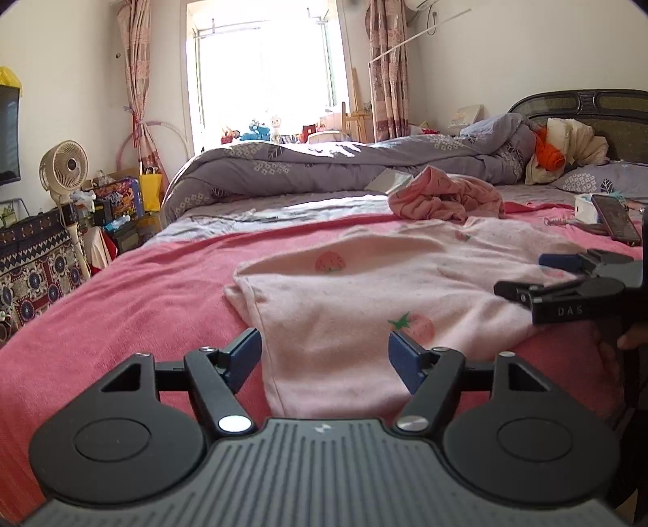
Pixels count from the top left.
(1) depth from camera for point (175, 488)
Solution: ~3.8 centimetres
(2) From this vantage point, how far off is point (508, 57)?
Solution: ~137.5 centimetres
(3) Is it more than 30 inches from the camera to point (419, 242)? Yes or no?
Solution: No
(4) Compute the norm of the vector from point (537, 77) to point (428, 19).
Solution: ~137.9 centimetres
